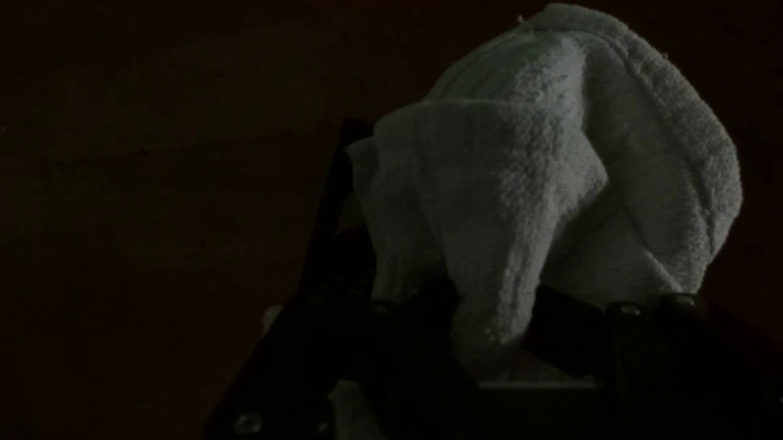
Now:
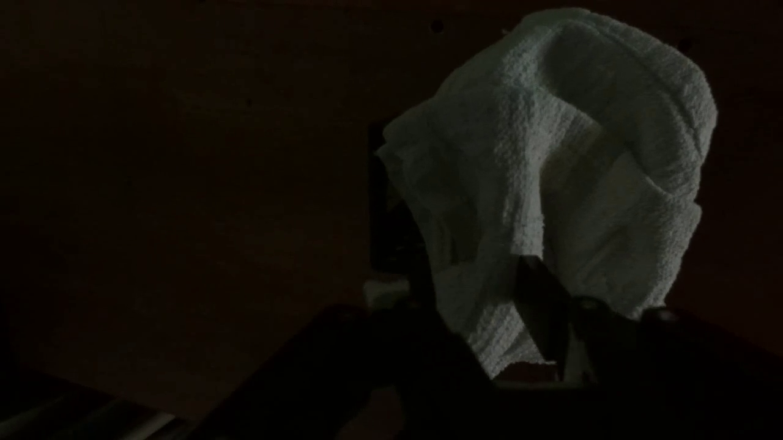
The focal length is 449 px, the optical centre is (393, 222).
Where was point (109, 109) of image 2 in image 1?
[59, 278]
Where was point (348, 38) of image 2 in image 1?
[294, 162]
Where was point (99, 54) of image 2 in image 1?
[47, 224]
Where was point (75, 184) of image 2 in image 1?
[26, 367]
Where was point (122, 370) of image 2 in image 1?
out of view
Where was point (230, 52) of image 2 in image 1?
[177, 197]
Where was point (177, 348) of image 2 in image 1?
out of view
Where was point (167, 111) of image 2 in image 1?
[119, 269]
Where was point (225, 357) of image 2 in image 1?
out of view
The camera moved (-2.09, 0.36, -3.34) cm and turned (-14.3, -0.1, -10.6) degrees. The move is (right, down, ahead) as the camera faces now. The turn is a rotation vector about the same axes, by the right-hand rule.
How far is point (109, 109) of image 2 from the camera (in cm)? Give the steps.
Same point in image 1: (59, 278)
Lens distortion: small
Without the rotation = (59, 278) rotated by (14.3, 0.1, 10.6) degrees = (60, 102)
Disparity in x = 60 - 109 = -49 px
Pixels from centre = 60 - 393 = -333 px
Depth = (focal length * move right - pixels from centre * move ahead) / disparity = (449 * (-2.09) - (-333) * (-3.34)) / (-49) = (-938.41 - 1112.22) / (-49) = -2050.63 / (-49) = 41.8 cm
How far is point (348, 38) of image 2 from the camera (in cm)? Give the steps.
Same point in image 1: (294, 162)
Lens distortion: small
Without the rotation = (294, 162) rotated by (14.3, 0.1, 10.6) degrees = (312, 23)
Disparity in x = 312 - 348 = -36 px
Pixels from centre = 312 - 393 = -81 px
Depth = (focal length * move right - pixels from centre * move ahead) / disparity = (449 * (-2.09) - (-81) * (-3.34)) / (-36) = (-938.41 - 270.54) / (-36) = -1208.95 / (-36) = 33.6 cm
